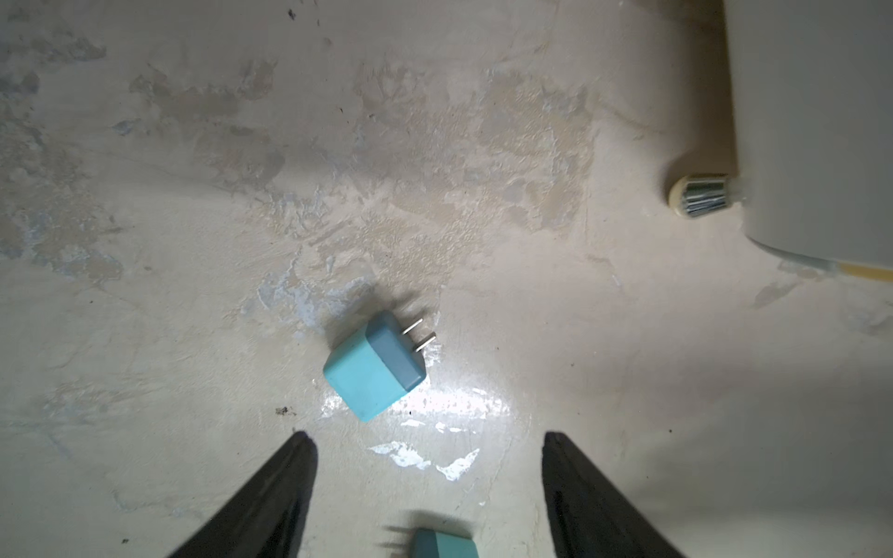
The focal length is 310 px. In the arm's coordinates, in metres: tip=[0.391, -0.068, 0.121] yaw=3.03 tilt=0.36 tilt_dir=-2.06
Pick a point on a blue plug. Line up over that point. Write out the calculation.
Blue plug: pixel (373, 368)
Spot straight below the gripper: (413, 348)
Gap right in the image ≈ -0.021 m
Gap up in the image ≈ -0.007 m
Image right, in the arm's axes = (cos(yaw), sin(yaw)) = (cos(3.03), sin(3.03)) = (-0.994, 0.111)
Image up, in the arm's axes = (-sin(yaw), cos(yaw)) = (-0.111, -0.994)
Move = gap right * image right + gap up * image up = -0.021 * (-0.994, 0.111) + (-0.007) * (-0.111, -0.994) = (0.022, 0.005) m
New position = tip + move = (0.391, -0.068) + (0.022, 0.005) = (0.413, -0.063) m
Length of the move = sqrt(0.022^2 + 0.005^2) = 0.023 m
Lined up before moving (within 0.02 m)? 0.023 >= 0.02, so no
